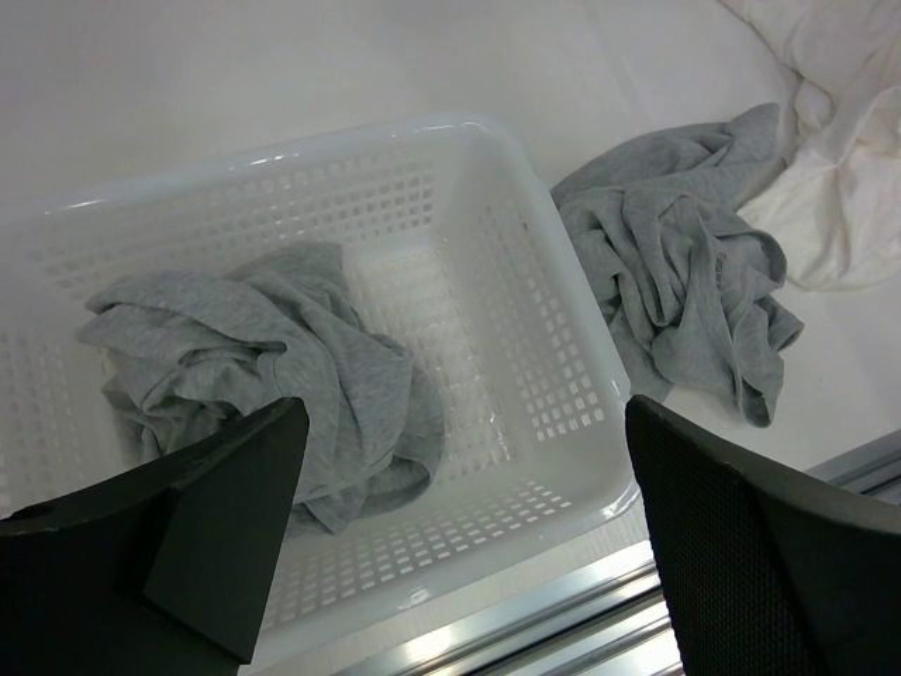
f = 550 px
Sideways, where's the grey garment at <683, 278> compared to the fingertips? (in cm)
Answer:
Right: 15.0 cm
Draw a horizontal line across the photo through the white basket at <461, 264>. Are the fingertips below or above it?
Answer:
Below
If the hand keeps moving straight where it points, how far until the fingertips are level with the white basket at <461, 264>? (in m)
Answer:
0.233 m
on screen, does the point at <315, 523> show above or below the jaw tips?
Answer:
Below
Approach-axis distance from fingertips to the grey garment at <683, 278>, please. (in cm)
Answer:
19.1 cm
